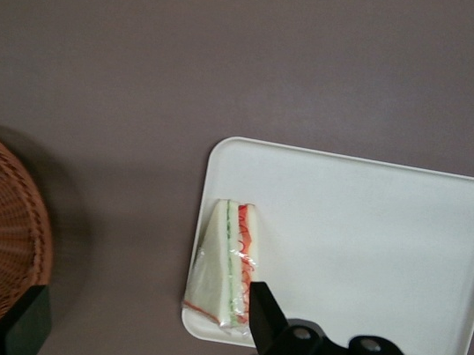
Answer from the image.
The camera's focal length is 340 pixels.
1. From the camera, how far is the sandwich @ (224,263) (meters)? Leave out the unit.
0.369
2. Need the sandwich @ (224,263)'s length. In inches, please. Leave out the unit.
5.6
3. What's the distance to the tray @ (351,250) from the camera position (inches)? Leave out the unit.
17.1
